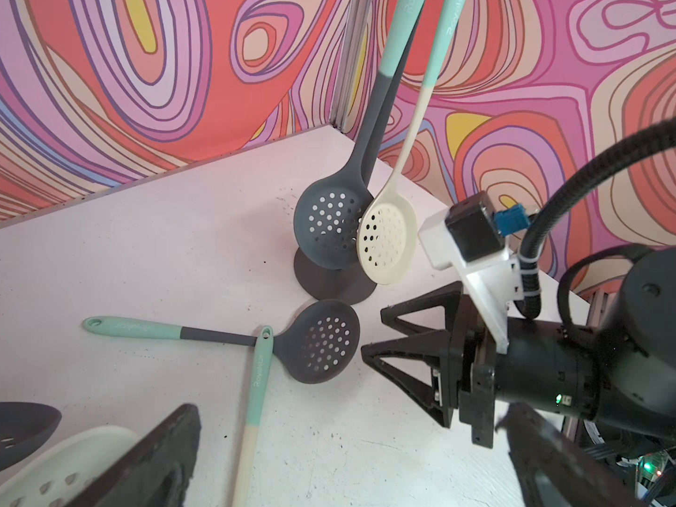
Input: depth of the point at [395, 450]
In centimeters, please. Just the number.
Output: 35.8
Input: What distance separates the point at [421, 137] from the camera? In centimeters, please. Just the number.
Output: 75.8
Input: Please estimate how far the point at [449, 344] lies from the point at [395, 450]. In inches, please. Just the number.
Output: 8.2
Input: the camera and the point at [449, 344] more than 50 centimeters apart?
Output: no
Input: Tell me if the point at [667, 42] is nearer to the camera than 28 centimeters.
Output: no
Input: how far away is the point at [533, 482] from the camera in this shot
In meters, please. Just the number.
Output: 0.082
